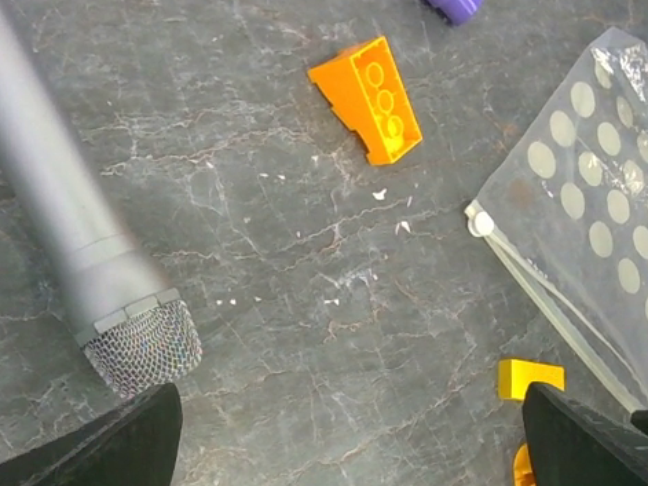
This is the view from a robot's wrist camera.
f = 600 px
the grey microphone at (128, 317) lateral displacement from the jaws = left by 8.7 centimeters
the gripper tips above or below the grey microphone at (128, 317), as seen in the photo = below
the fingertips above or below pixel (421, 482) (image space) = above
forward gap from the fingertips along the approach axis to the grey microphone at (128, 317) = 6.7 centimeters
